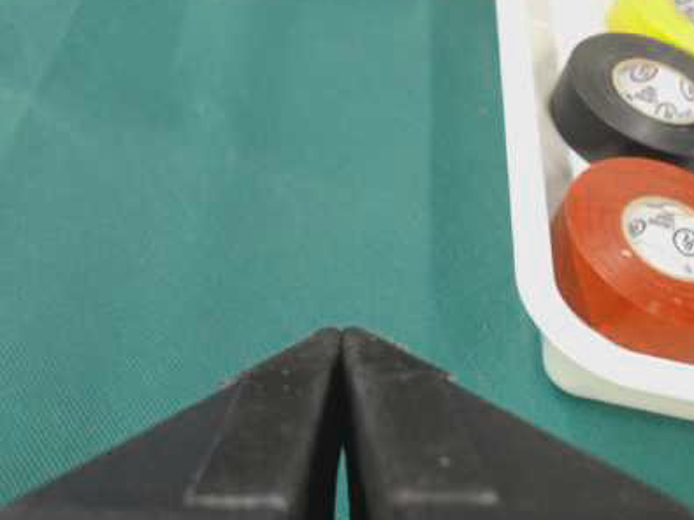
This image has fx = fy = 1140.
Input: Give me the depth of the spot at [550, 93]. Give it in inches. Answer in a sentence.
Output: The distance from the camera to the spot at [550, 93] is 16.5 in.
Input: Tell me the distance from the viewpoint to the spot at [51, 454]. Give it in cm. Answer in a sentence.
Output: The z-distance from the camera to the spot at [51, 454] is 28.0 cm.
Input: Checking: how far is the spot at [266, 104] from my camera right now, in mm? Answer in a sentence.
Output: The spot at [266, 104] is at a depth of 394 mm.
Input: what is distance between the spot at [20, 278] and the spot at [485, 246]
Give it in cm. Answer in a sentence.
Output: The distance separating the spot at [20, 278] and the spot at [485, 246] is roughly 14.2 cm.
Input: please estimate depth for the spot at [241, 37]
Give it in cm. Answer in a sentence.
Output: The camera is separated from the spot at [241, 37] by 41.8 cm.
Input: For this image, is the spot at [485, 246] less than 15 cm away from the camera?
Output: no
